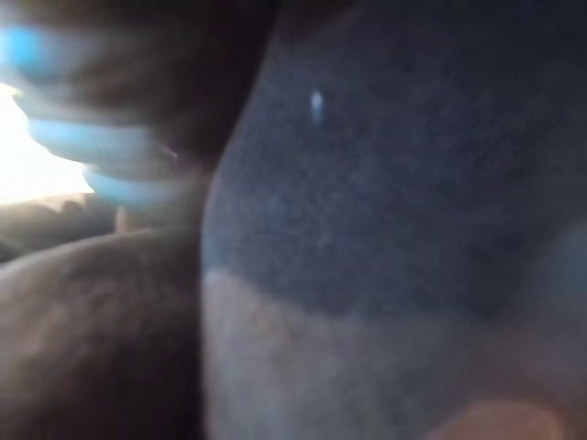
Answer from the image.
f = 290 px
distance from camera to the spot at (37, 325): 1.9 inches
estimated depth of the spot at (348, 390): 2.4 inches
direct distance the spot at (295, 414)–the spot at (37, 325): 2.0 inches
straight-line distance the spot at (311, 314) to the spot at (65, 412): 1.6 inches
